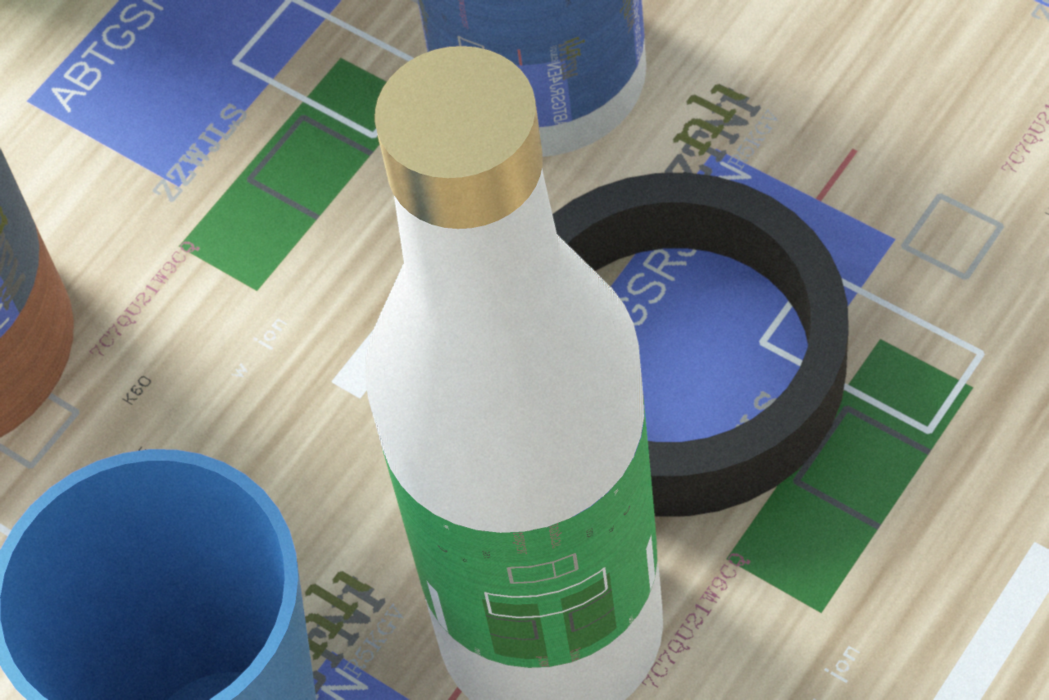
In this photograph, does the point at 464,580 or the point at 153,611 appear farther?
the point at 153,611

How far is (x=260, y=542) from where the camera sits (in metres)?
0.588

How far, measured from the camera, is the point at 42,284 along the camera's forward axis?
689mm

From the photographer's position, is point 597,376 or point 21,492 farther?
point 21,492

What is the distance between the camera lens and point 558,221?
2.285 ft

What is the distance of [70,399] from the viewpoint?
709 mm

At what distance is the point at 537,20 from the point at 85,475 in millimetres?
190

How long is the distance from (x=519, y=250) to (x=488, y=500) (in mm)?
73

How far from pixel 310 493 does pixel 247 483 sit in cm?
11.5

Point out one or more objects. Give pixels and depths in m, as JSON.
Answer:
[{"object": "bottle", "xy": [509, 402], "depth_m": 0.513}]

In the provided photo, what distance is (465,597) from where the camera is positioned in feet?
1.920

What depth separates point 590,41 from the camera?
2.290 feet

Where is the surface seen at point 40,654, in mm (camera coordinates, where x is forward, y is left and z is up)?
(583, 113, -71)

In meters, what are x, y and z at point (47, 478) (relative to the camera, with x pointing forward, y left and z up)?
(0.697, 0.133, -0.036)

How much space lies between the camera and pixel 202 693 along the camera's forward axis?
2.150 feet

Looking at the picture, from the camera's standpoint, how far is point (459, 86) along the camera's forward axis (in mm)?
466

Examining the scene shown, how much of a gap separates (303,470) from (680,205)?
0.128m

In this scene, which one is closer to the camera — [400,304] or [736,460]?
[400,304]
